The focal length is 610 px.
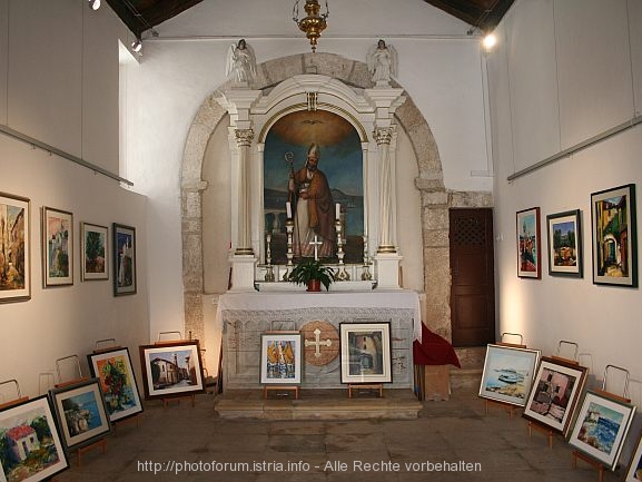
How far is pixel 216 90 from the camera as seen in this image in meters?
8.72

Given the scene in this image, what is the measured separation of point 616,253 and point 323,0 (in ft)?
18.6

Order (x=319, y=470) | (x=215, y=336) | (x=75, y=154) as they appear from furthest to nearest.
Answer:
(x=215, y=336), (x=75, y=154), (x=319, y=470)

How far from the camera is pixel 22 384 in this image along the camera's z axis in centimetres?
507

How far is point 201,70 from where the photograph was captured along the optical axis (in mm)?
8747

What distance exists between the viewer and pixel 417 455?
17.2 ft

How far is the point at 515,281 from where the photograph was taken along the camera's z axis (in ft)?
25.3

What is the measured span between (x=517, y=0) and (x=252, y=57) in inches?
138

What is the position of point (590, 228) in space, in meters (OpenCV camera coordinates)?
(2.47, -0.11, 5.66)

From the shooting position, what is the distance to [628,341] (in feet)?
16.4

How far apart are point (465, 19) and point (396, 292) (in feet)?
13.5

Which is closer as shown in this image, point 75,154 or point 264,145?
point 75,154

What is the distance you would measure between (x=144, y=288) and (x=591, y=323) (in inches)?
219

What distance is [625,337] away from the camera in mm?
5030

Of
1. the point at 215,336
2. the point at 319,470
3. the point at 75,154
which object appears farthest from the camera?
the point at 215,336

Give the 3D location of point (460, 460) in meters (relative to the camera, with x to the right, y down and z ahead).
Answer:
(1.16, 1.83, 5.12)

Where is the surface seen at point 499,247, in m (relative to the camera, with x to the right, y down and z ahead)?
(2.43, 0.09, 8.41)

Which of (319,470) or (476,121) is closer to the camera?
(319,470)

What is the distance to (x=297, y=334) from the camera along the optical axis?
701 centimetres

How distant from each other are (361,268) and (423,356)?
5.88 ft

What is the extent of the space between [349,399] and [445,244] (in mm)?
2914

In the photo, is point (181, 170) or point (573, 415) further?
point (181, 170)

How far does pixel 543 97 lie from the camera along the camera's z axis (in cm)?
672
